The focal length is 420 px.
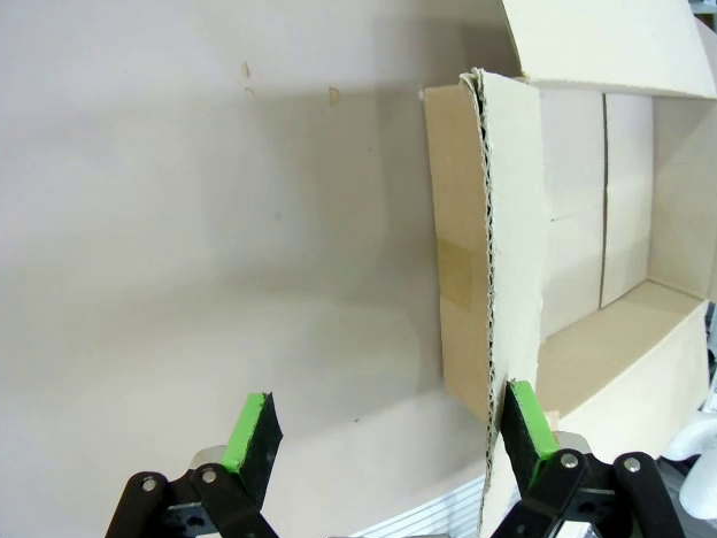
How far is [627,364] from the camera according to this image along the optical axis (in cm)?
32.8

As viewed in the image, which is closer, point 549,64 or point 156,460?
point 549,64

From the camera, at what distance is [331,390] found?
31.3 cm

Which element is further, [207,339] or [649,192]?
[649,192]

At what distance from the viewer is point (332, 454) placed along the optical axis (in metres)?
0.334

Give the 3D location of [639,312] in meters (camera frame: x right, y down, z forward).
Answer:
(0.326, 0.049, 0.406)

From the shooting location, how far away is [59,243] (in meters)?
0.204

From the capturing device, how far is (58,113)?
0.602ft

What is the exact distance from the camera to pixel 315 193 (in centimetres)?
26.5

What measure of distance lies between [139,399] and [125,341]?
0.148 ft

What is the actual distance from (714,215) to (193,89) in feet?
1.736

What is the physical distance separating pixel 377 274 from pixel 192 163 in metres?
0.149

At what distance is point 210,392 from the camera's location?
0.272 meters

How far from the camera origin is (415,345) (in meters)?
0.335

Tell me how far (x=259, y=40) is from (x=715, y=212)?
49.5 centimetres

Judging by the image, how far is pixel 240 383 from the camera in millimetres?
279

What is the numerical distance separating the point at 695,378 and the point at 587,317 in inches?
7.00

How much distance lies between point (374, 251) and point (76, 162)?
0.672 ft

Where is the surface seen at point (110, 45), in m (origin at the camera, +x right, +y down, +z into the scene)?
(-0.142, -0.129, 0.185)

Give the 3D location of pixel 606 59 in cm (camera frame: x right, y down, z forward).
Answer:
(16.0, -13.6, 21.3)

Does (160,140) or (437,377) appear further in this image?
(437,377)

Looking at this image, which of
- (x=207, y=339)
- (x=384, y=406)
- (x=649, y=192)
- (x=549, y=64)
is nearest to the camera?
(x=549, y=64)

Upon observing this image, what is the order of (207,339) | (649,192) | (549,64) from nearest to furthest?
1. (549,64)
2. (207,339)
3. (649,192)
